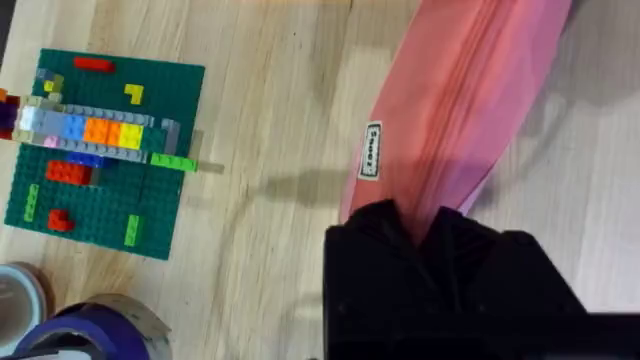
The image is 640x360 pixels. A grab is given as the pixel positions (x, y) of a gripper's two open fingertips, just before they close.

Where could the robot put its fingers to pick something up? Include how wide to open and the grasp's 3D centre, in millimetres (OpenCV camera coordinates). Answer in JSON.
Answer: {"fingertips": [[124, 225], [157, 234]], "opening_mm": 31, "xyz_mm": [-143, 37, 295]}

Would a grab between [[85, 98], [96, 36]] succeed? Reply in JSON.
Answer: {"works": true}

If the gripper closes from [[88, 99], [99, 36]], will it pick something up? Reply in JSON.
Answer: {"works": true}

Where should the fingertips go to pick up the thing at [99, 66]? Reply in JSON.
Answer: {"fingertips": [[96, 85], [102, 50]]}

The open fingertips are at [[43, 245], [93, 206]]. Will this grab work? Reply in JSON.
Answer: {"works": true}

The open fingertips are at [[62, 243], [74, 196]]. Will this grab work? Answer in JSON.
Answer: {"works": true}

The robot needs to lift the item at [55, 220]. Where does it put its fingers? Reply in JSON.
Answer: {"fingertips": [[67, 243], [69, 196]]}

